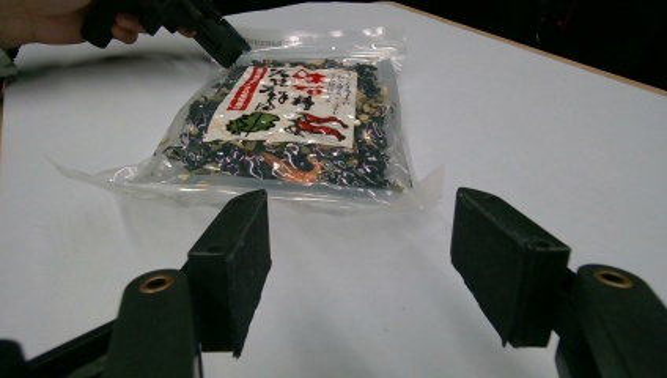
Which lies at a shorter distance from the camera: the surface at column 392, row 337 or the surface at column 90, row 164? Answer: The surface at column 392, row 337.
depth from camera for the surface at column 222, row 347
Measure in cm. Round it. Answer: 7 cm.
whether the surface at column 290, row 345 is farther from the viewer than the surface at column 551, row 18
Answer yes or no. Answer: No.
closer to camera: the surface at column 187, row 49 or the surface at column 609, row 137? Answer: The surface at column 609, row 137.
